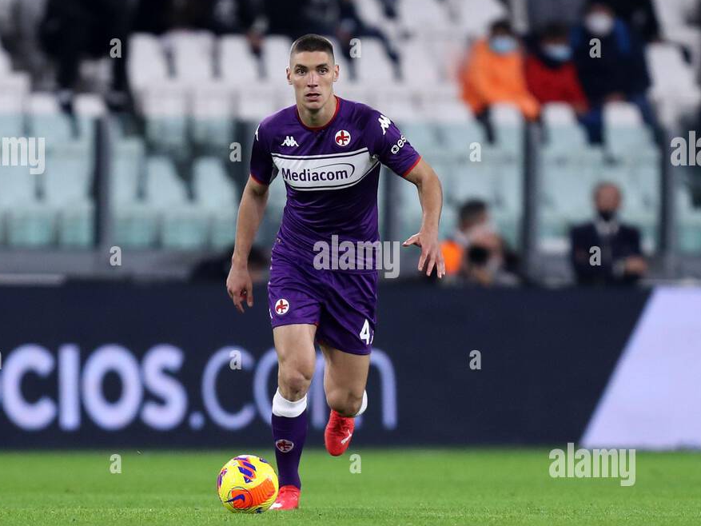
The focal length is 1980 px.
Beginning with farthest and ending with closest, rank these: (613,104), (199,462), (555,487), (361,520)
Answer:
1. (613,104)
2. (199,462)
3. (555,487)
4. (361,520)

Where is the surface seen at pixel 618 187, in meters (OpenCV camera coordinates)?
(2.21, -0.62, 16.33)

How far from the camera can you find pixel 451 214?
53.2ft

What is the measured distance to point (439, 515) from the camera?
387 inches

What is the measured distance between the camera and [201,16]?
1836cm

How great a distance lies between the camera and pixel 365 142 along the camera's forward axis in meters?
10.00

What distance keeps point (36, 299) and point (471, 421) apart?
3.66 metres

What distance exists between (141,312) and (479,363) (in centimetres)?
279

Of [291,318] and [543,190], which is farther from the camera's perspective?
[543,190]

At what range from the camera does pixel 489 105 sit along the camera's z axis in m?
18.0

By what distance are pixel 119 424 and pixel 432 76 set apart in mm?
5057

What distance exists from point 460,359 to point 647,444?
5.70 feet

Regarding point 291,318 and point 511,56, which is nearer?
point 291,318

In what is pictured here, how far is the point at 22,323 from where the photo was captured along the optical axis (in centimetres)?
1548

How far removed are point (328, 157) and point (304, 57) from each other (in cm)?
62

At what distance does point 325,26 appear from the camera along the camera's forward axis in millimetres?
18444

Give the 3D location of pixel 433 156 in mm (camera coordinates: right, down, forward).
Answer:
(675, -866, 16061)

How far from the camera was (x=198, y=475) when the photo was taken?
13.3m

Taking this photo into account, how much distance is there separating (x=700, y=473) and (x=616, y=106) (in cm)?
465

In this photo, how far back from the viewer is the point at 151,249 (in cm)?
1589

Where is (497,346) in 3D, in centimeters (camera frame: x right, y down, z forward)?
(121, 69, 1622)

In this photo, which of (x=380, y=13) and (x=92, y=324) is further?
(x=380, y=13)

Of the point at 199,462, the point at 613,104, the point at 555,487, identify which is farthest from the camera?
the point at 613,104
